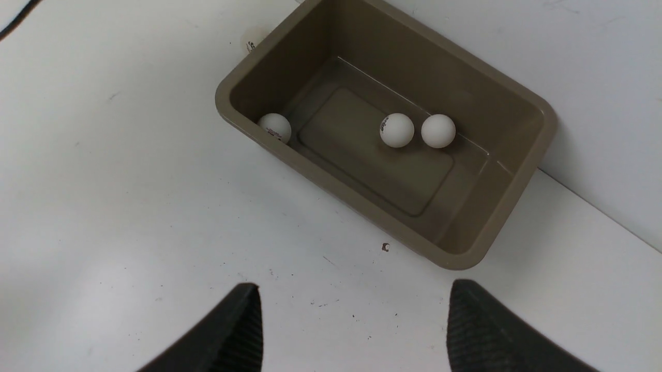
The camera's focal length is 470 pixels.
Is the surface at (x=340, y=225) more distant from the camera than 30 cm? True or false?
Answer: true
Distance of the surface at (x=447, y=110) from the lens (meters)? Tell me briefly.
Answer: The surface at (x=447, y=110) sits 0.577 m from the camera.
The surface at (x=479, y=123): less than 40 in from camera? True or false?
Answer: true
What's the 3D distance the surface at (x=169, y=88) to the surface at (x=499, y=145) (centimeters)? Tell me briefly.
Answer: Between the surface at (x=169, y=88) and the surface at (x=499, y=145), the distance is 40.4 cm.
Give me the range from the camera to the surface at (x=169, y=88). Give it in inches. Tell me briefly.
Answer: Relative to the camera, the surface at (x=169, y=88) sits at a depth of 22.4 in.
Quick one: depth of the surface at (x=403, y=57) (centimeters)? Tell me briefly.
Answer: Seen from the camera, the surface at (x=403, y=57) lies at a depth of 55.6 cm.
